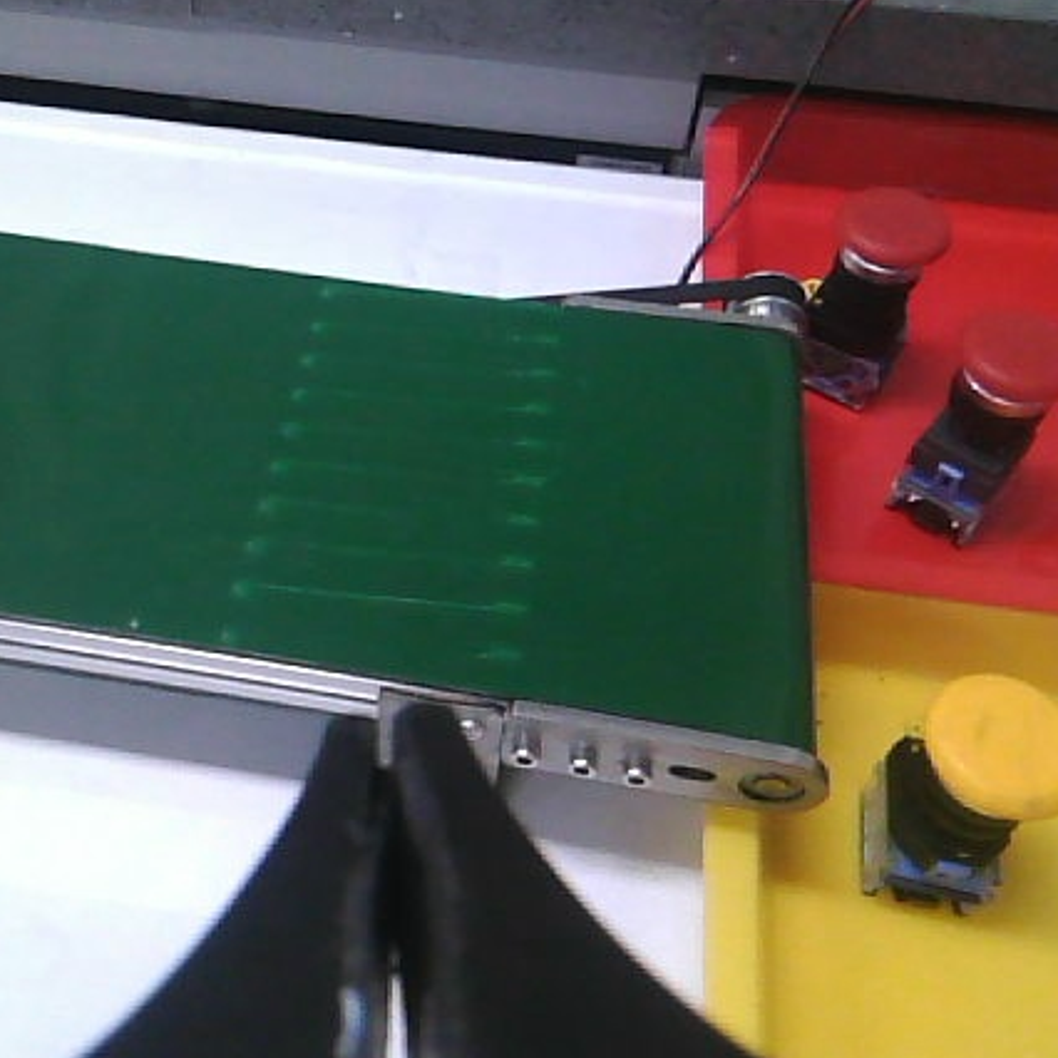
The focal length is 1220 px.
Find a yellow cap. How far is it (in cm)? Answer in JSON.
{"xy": [1009, 751], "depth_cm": 29.4}
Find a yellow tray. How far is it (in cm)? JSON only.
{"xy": [1046, 992], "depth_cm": 32.9}
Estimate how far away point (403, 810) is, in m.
0.09
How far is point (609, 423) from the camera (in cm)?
37.0
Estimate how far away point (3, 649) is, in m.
0.33
